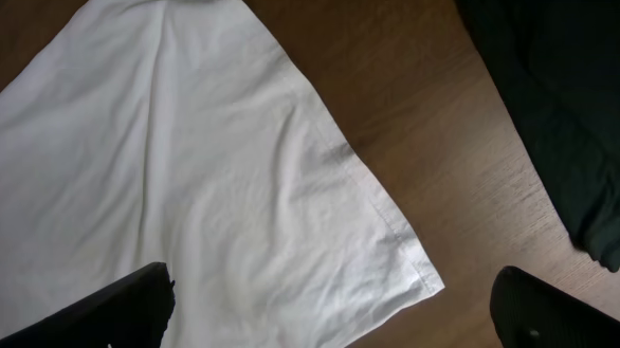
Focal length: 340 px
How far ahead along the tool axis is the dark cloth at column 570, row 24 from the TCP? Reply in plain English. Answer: The remaining forward travel before the fingers are even with the dark cloth at column 570, row 24 is 27.4 cm.
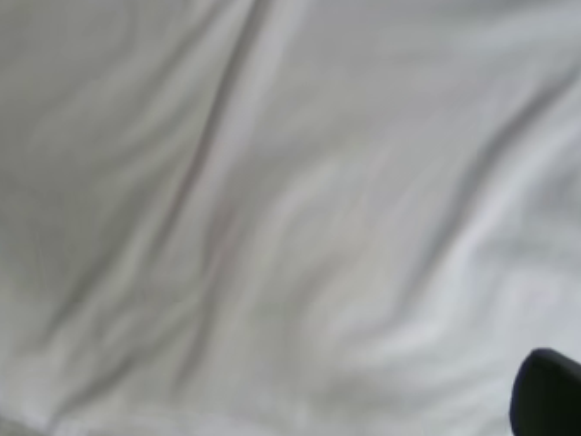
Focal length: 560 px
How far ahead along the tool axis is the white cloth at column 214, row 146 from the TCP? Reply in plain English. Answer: The remaining forward travel before the fingers are even with the white cloth at column 214, row 146 is 22.6 cm.
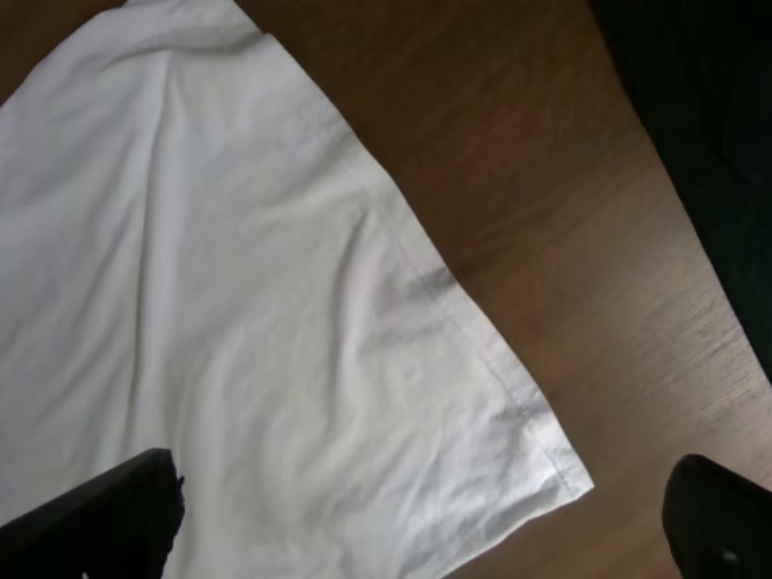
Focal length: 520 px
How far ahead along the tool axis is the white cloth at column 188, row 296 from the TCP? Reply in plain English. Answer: The remaining forward travel before the fingers are even with the white cloth at column 188, row 296 is 25.0 cm.
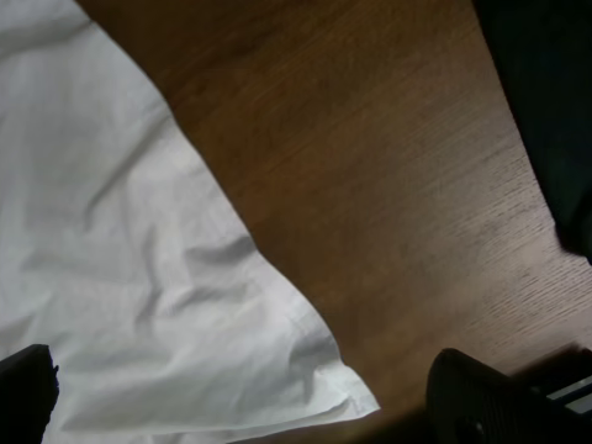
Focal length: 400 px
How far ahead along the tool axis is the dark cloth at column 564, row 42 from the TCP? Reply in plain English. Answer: The remaining forward travel before the fingers are even with the dark cloth at column 564, row 42 is 19.4 cm.
